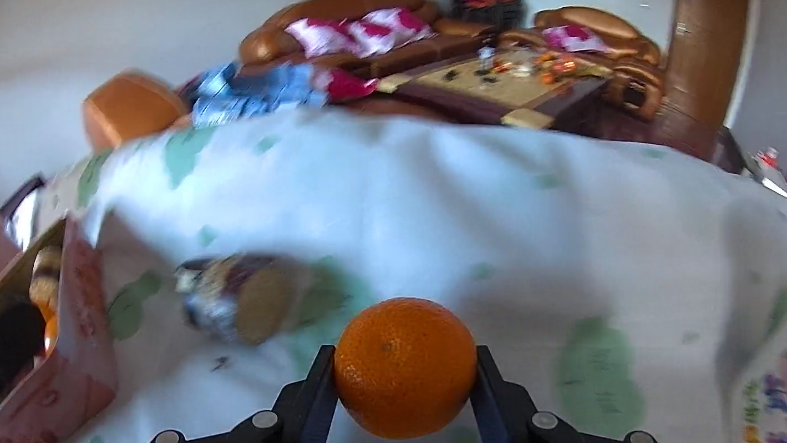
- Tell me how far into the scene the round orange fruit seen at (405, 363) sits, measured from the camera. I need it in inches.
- Estimated at 3.6 in.
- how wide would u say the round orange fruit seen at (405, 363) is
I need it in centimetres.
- About 4.2 cm, judging by the image.
